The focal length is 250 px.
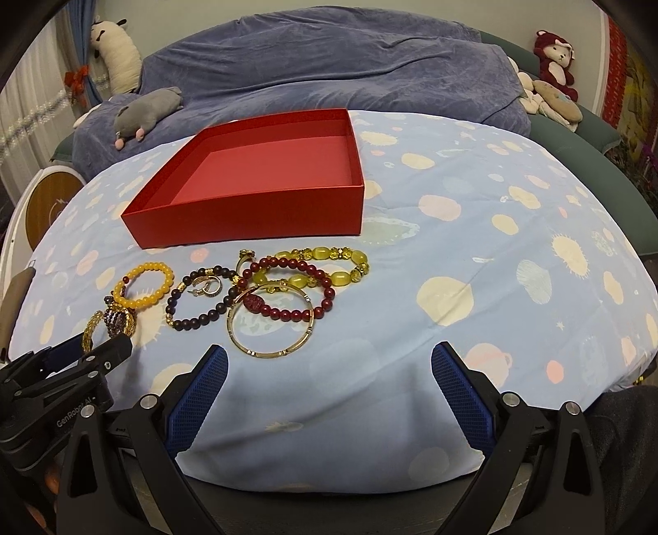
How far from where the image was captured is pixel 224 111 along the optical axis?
79.7cm

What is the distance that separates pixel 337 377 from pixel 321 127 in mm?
361

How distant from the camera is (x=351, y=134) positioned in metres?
0.268

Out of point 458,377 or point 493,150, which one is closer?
point 458,377

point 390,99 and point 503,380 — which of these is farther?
point 390,99

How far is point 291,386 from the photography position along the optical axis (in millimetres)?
143

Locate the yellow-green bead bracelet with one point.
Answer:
[325,268]

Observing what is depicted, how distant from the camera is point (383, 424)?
0.125m

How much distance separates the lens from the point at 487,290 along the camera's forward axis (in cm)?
17.6

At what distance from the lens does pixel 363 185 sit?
0.597ft

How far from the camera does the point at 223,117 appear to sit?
0.786m

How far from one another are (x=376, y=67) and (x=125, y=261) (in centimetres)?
134.1

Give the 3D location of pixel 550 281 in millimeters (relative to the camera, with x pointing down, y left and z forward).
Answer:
(4, -209, 175)

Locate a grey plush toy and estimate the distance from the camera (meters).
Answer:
(146,113), 0.749 meters

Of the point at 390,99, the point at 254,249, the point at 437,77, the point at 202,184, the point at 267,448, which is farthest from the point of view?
the point at 437,77

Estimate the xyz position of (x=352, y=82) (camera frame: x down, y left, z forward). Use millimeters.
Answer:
(-871, -98, 896)

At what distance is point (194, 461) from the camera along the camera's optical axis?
109 millimetres

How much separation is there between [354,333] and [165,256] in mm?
202

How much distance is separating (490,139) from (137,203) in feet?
1.977
